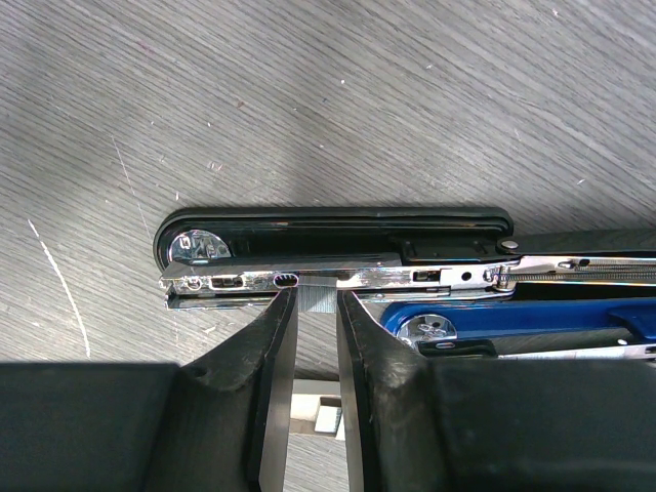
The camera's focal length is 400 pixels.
Which has the larger distance to the camera, the surface at (624, 305) or the surface at (150, 54)?
1) the surface at (624, 305)
2) the surface at (150, 54)
1) the surface at (624, 305)

Which has the larger distance to the camera, the surface at (473, 91) or the surface at (196, 208)?
1) the surface at (196, 208)
2) the surface at (473, 91)
1) the surface at (196, 208)

From the camera, how far is the surface at (298, 246)?
1) 45 inches
2) 7 inches
3) 24 inches
4) 13 inches
2) 7 inches

How far away from the viewer does the surface at (40, 171) sit?
1) 1 inch
2) 7 inches
3) 3 inches
4) 15 inches
2) 7 inches

depth of the surface at (157, 194)
1) 7 inches
2) 4 inches
1) 7 inches

Not the pixel distance, the real one: how far is the surface at (150, 54) from the surface at (624, 305)?
1) 6 inches
2) 9 inches
2) 9 inches

